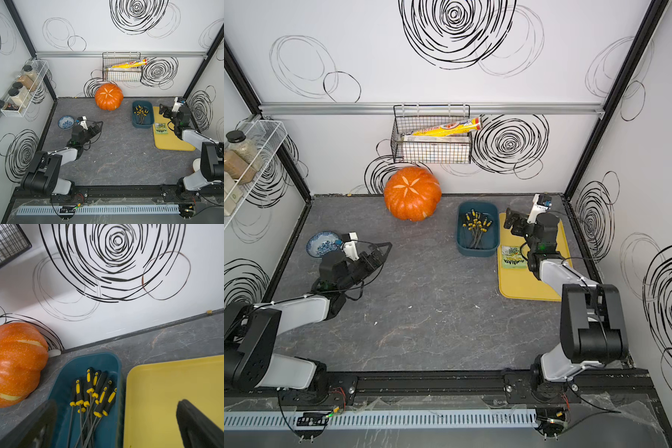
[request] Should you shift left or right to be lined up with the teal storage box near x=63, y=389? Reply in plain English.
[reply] left
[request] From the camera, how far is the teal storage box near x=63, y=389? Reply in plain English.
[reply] About 13.1 inches from the camera.
